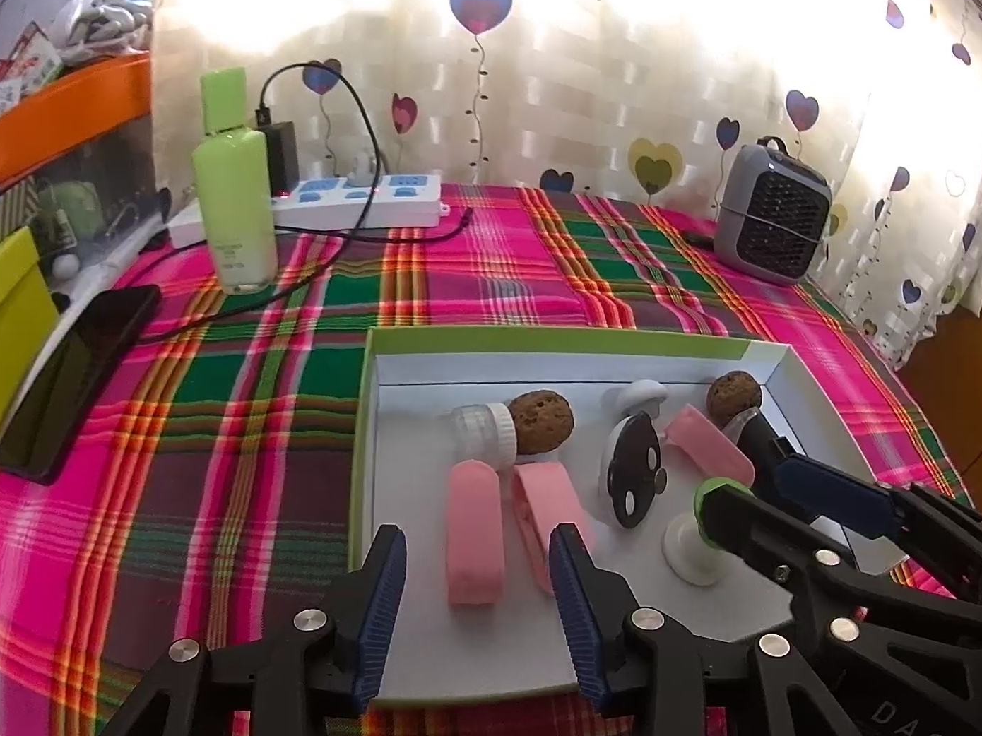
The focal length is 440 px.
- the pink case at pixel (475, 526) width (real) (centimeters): 1.8
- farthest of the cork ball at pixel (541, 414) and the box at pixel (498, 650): cork ball
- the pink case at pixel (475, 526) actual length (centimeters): 4.8
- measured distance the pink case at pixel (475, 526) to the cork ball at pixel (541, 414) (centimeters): 5.6
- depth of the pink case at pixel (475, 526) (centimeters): 13.6
